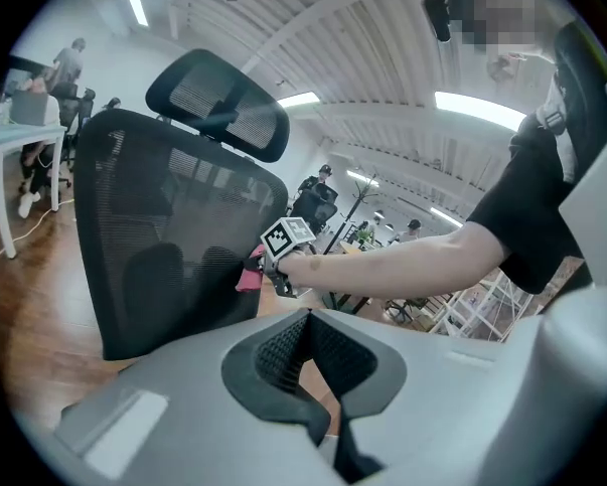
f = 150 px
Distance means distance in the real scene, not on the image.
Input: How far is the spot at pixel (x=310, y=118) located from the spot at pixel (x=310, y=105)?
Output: approximately 30.7 centimetres
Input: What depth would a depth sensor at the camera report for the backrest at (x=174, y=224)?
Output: approximately 25.2 centimetres
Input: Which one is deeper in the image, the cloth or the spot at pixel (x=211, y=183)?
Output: the cloth
